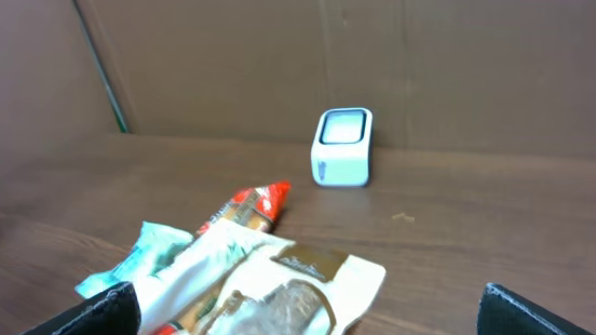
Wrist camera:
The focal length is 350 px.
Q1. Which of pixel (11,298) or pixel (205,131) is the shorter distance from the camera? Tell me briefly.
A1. Between pixel (11,298) and pixel (205,131), the one that comes first in depth is pixel (11,298).

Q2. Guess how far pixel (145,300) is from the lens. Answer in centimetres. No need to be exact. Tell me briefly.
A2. Measured from the camera, pixel (145,300) is 30 centimeters away.

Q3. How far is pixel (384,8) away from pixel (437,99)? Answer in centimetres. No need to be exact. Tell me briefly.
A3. The vector from pixel (384,8) to pixel (437,99) has a length of 17 centimeters.

